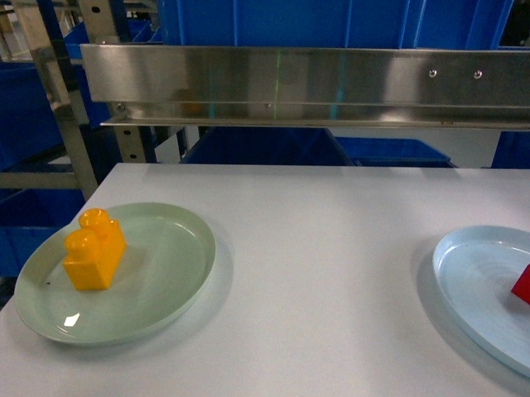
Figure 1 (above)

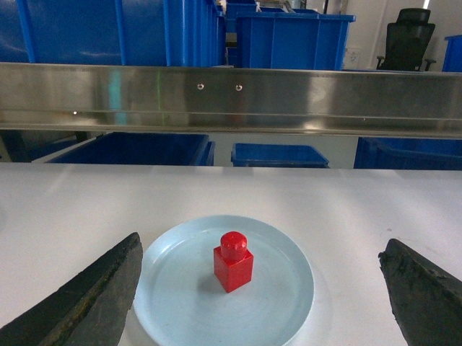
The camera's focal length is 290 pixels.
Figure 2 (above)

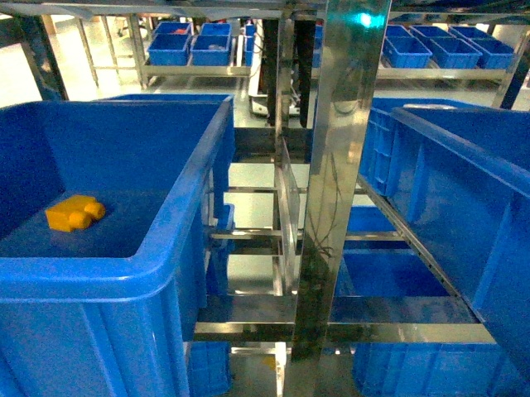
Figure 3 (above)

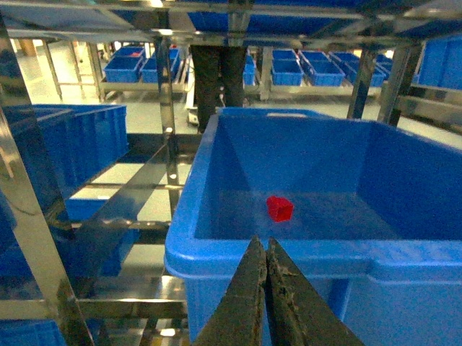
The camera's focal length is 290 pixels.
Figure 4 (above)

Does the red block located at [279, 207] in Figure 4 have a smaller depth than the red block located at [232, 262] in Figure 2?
no
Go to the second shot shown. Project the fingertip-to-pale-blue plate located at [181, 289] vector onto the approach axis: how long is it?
12.0 cm
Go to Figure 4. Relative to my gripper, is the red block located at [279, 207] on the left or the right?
right
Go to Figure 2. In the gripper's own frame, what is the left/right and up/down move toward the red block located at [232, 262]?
left 1.4 cm; down 14.1 cm
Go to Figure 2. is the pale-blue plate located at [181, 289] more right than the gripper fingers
no
